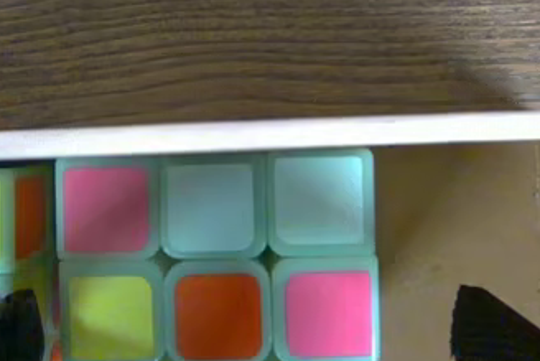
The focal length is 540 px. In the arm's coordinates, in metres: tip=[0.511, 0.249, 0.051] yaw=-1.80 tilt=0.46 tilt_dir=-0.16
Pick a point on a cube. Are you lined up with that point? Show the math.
Cube: pixel (213, 208)
Spot straight below the gripper: (231, 319)
Gap right in the image ≈ -0.003 m
Gap up in the image ≈ 0.020 m
Image right, in the arm's axes = (cos(yaw), sin(yaw)) = (cos(-1.80), sin(-1.80)) = (-0.227, -0.974)
Image up, in the arm's axes = (-sin(yaw), cos(yaw)) = (0.974, -0.227)
Move = gap right × image right + gap up × image up = -0.003 × (-0.227, -0.974) + 0.020 × (0.974, -0.227) = (0.020, -0.002) m
Target = tip + move = (0.511, 0.249) + (0.020, -0.002) = (0.531, 0.247) m
Length of the move = √(0.020² + (-0.002)²) = 0.02010 m
Lined up (within 0.02 m)? 0.02010 ≥ 0.02, so no
